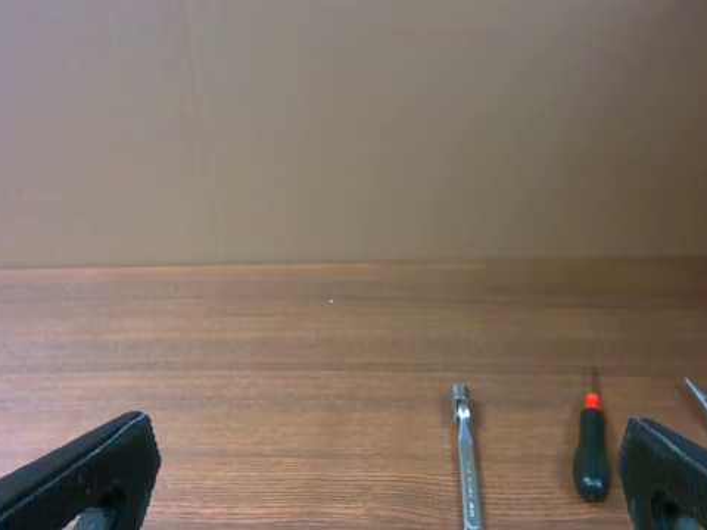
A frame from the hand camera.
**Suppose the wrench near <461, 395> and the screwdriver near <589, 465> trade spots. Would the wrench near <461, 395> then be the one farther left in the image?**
no

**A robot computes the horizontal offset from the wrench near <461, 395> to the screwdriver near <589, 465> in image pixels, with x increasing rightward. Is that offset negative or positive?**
positive

